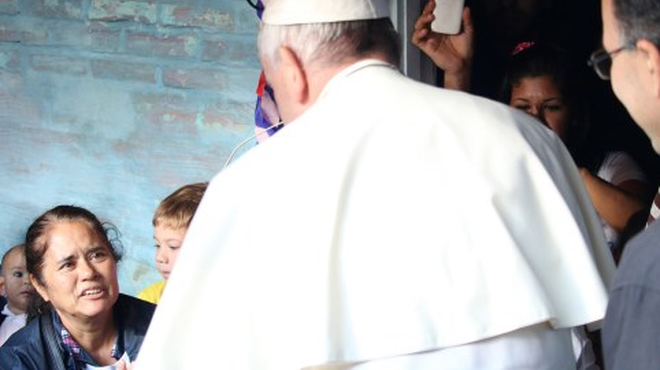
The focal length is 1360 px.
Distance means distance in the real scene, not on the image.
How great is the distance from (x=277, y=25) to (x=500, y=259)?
81 centimetres

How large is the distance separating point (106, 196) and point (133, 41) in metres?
0.57

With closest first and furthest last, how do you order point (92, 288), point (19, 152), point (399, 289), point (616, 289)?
point (616, 289), point (399, 289), point (92, 288), point (19, 152)

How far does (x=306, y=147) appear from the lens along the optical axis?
9.41 feet

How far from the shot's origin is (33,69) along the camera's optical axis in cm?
504

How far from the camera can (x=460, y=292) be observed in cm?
278

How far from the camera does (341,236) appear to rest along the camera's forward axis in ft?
9.21

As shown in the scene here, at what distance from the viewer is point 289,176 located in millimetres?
2825

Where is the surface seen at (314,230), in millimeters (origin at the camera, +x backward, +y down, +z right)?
(-2791, 94, -32)

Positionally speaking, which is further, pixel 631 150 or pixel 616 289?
pixel 631 150

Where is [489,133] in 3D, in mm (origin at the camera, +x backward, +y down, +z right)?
(-2930, -110, 342)

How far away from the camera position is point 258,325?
110 inches

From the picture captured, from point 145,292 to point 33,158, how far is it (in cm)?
71

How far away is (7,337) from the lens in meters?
4.84

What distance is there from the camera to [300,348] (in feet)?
9.01

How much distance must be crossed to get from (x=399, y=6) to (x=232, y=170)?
1895 mm

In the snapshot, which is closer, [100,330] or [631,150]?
[100,330]

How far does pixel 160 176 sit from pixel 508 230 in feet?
7.40

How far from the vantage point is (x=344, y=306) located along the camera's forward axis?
2.79 meters

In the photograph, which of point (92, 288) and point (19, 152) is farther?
point (19, 152)

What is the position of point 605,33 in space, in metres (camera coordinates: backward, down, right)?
(-2.26, -0.25, 0.45)

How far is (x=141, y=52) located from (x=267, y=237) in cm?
218

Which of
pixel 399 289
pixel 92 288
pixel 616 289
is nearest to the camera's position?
pixel 616 289
